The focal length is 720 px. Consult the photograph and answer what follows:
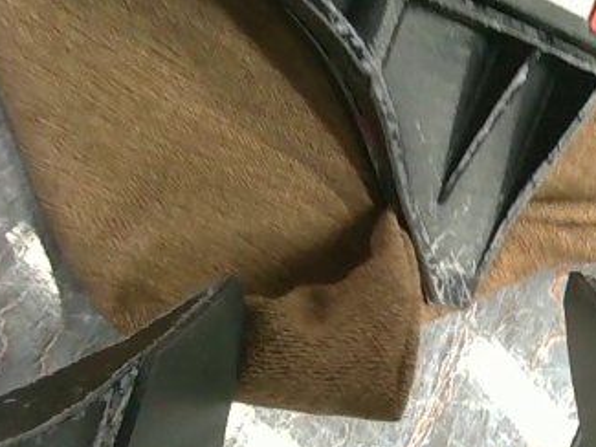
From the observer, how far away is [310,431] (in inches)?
7.58

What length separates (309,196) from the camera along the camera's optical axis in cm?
19.9

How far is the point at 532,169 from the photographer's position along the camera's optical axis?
19.4 cm

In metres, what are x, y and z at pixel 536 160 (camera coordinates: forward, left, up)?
(0.193, -0.066, 0.018)

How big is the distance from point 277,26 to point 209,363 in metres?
0.105

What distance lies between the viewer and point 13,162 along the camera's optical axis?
0.541 feet

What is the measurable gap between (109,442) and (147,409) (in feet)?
0.037

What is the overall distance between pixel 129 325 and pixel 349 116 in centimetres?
8.0

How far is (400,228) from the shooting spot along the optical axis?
0.656 feet

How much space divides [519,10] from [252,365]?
4.02 inches

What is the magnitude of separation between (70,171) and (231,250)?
4.2 centimetres

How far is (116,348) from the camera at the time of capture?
4.34 inches

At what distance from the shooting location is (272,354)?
165 millimetres

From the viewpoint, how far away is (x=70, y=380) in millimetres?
98

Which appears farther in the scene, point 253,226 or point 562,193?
point 562,193

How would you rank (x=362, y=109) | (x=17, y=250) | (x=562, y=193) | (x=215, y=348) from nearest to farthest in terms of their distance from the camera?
1. (x=215, y=348)
2. (x=17, y=250)
3. (x=362, y=109)
4. (x=562, y=193)

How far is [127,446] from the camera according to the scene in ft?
0.308

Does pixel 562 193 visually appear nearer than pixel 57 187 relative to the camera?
No

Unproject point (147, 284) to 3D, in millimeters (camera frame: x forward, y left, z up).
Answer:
(175, 34, -14)

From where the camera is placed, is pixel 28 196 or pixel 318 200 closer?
pixel 28 196

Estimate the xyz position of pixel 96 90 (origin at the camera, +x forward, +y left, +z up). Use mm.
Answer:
(177, 47, 31)

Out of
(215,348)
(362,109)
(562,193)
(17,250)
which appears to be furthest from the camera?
(562,193)

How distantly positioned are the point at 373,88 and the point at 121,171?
0.204 feet
